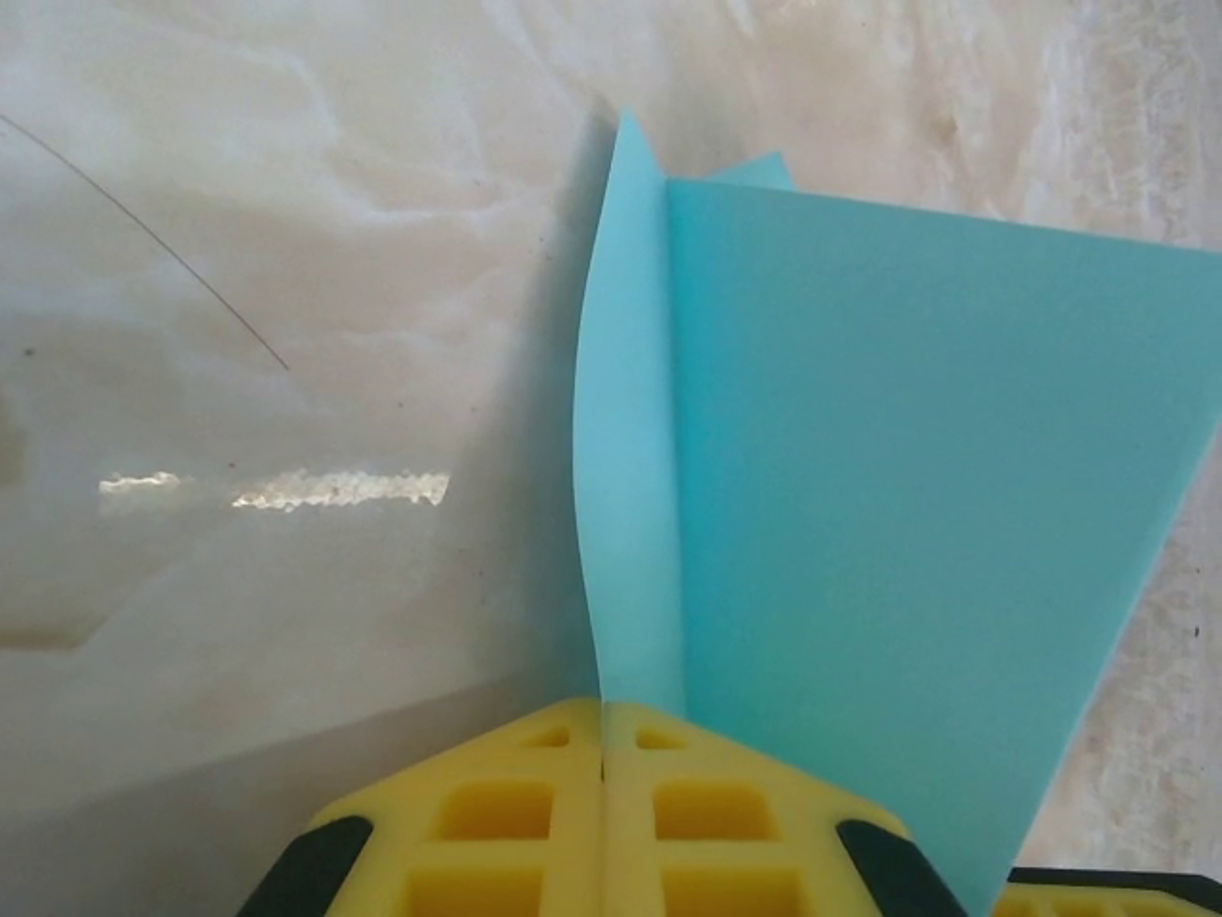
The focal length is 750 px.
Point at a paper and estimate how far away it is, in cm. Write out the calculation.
Position in the image: (940, 419)
Edge pixels: (580, 504), (1138, 590)
Size in pixels = sqrt((1138 - 580)**2 + (590 - 504)**2) = 565 px
True size ~ 6.5 cm
Distance from the camera = focal length * true size / size in pixels = 750 * 6.5 / 565 = 8.6 cm
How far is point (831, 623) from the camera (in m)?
0.09
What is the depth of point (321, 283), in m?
0.08
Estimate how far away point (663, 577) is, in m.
0.11
